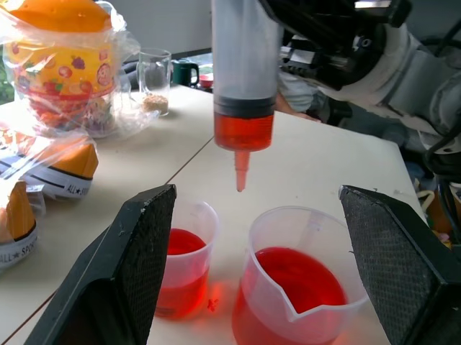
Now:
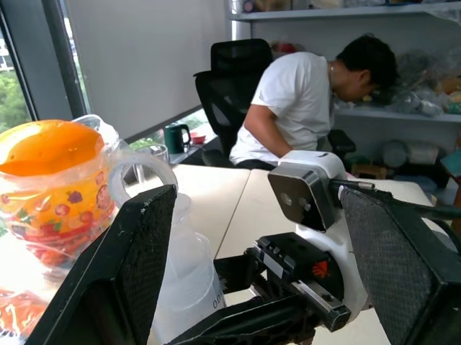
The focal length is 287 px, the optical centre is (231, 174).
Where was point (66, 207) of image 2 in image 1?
[69, 70]
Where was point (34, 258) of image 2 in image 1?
[34, 116]
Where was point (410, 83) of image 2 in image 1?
hidden
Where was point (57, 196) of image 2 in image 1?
[63, 57]
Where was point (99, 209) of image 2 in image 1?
[98, 84]
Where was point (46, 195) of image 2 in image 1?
[52, 52]
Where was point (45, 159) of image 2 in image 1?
[56, 17]
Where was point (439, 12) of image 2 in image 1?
out of view
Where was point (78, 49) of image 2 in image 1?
out of view
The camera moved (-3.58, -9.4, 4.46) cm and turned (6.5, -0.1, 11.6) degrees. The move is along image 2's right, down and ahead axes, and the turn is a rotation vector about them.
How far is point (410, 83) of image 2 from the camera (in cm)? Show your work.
Same point in image 1: hidden, so can't triangulate
Depth ~ 130.1 cm
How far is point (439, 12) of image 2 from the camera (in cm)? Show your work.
Same point in image 1: out of view, so can't triangulate
Depth ~ 105.2 cm
